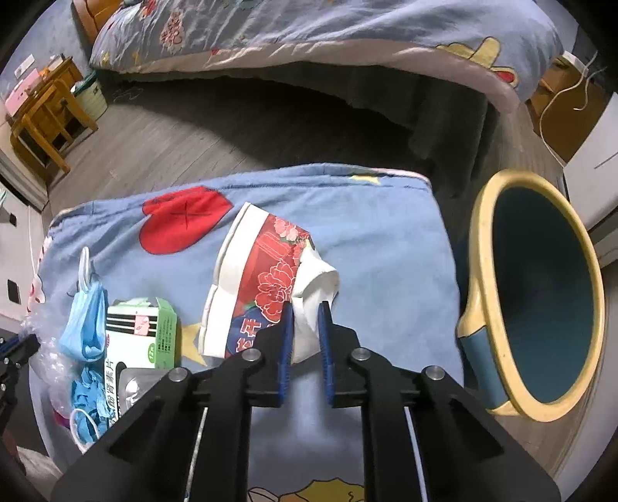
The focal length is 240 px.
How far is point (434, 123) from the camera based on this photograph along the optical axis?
0.286 m

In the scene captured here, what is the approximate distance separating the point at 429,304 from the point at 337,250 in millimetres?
77

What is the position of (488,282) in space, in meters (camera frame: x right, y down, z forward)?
(0.124, 0.020, 0.125)

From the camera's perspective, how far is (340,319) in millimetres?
152

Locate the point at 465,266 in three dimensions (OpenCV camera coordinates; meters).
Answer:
(0.124, 0.011, 0.154)

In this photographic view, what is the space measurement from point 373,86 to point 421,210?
26.6 cm

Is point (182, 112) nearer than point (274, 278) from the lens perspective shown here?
No

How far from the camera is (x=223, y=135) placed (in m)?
0.563

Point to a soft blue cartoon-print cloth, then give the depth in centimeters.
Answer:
[367, 239], 16.8 centimeters

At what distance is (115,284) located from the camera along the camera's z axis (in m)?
0.167

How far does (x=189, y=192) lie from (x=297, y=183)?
9.5cm

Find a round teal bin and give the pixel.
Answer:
(541,293)

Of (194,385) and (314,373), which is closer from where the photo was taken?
(194,385)

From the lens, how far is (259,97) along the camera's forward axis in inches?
24.37

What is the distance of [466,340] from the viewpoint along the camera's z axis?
12.6cm

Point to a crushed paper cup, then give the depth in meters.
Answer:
(267, 278), 0.137 meters

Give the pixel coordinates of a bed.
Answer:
[309, 30]

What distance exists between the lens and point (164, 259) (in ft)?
0.574

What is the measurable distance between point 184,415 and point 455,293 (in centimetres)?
17.8

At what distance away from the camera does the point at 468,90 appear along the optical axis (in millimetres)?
207
